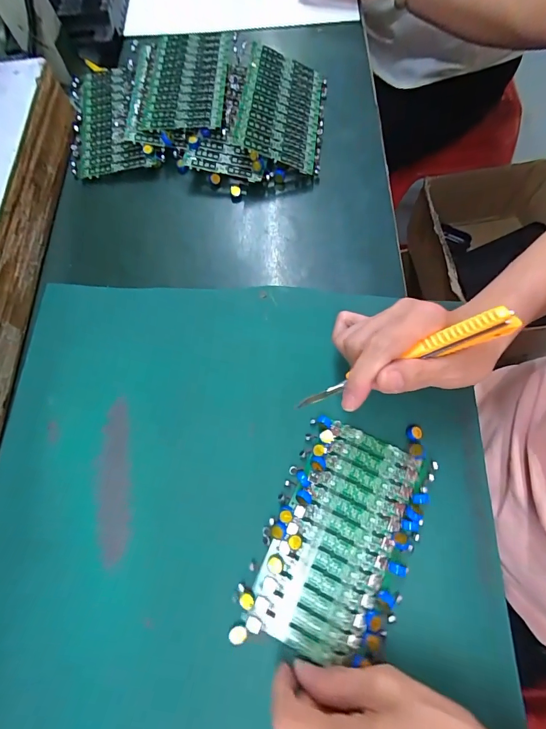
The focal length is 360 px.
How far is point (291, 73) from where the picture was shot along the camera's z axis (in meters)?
0.413

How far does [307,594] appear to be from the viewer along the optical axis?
0.861ft

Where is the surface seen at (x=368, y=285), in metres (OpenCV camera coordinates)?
(0.094, -0.077, 0.352)

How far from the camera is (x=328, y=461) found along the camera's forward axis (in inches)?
11.45

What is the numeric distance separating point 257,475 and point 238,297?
165 mm

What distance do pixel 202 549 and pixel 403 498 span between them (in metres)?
0.161

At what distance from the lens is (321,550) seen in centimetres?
27.1

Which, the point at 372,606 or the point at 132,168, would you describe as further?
the point at 132,168

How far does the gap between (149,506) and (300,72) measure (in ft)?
1.608

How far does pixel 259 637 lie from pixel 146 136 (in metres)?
0.479

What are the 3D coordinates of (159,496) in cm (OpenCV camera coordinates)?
(-9.3, 10.8, 29.3)

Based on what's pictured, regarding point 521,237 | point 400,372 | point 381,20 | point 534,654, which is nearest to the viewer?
point 400,372

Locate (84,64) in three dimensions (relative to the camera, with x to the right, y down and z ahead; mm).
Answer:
(-238, -378, 453)

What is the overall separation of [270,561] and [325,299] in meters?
0.229

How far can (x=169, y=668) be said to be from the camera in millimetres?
255

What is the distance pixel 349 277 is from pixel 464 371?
158mm

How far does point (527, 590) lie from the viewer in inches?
13.07

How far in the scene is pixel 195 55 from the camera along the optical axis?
42.3 cm

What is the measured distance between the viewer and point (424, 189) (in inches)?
25.82

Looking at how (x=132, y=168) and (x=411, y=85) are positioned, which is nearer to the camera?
(x=132, y=168)

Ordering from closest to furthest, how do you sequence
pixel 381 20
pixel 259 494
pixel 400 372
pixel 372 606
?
pixel 400 372
pixel 372 606
pixel 259 494
pixel 381 20

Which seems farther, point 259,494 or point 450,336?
point 259,494

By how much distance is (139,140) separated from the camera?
0.392 m
